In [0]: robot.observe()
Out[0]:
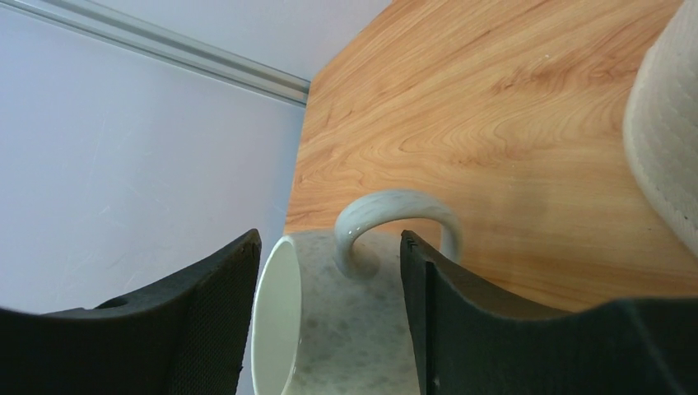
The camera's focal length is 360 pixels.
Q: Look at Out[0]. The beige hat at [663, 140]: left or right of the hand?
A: right
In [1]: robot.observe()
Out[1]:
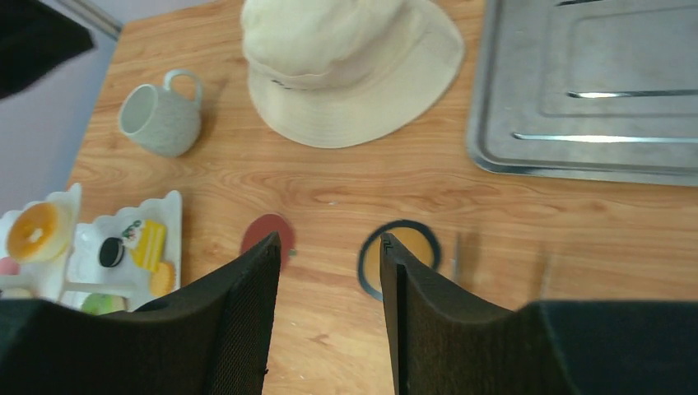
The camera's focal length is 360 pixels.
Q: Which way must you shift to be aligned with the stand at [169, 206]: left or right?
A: left
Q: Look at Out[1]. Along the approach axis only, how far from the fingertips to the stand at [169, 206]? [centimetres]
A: around 23.3 cm
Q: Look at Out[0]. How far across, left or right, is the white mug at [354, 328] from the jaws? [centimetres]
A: 0.9 cm to the right
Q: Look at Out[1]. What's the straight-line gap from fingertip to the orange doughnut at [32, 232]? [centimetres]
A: around 39.6 cm
